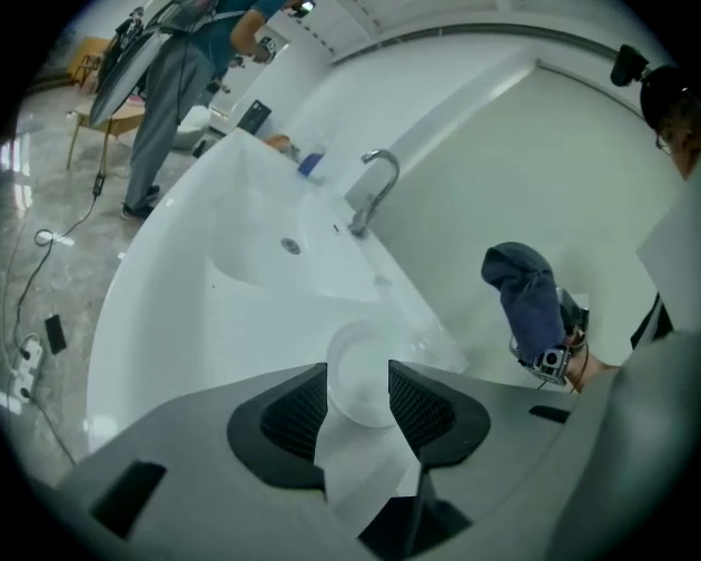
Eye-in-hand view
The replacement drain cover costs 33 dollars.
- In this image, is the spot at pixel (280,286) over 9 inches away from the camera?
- Yes.
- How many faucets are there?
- There is one faucet.
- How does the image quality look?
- It is a rather soft, fisheye-distorted image with dark corners.
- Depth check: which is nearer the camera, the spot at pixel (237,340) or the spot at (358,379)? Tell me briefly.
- Going with the spot at pixel (237,340).
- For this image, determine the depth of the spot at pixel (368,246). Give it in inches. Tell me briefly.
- Approximately 21.2 inches.
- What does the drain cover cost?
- 33 dollars
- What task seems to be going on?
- Someone seems to be wiping a pale surface beside a sink with a dark blue cloth or mitt.
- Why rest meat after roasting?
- Resting lets the juices settle so less is lost when the meat is cut.
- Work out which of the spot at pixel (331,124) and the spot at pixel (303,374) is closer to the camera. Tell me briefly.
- The spot at pixel (303,374) is nearer the lens.
